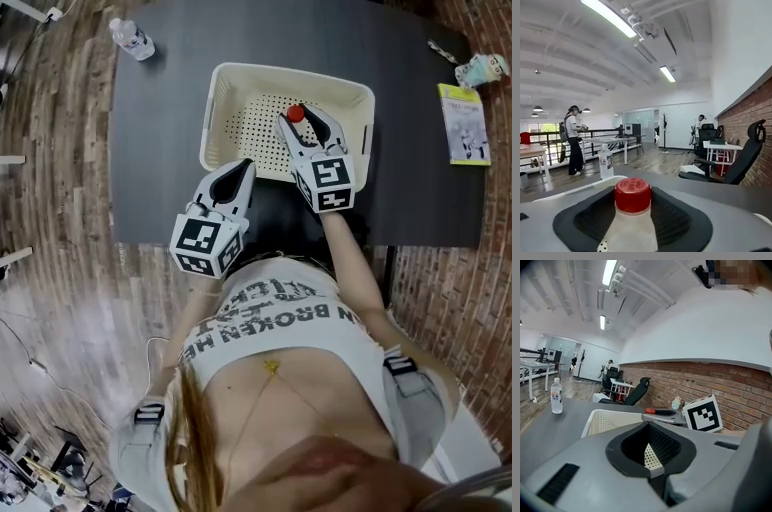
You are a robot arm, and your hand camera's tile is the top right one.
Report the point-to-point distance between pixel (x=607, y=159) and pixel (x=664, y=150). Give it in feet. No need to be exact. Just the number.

15

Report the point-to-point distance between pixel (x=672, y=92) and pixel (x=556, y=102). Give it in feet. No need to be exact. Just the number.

22

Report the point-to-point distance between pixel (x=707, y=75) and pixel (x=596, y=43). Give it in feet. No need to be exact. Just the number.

13

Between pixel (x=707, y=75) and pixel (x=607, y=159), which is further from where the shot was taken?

pixel (x=707, y=75)

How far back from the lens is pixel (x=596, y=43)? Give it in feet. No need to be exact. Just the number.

8

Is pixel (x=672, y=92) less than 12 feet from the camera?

No

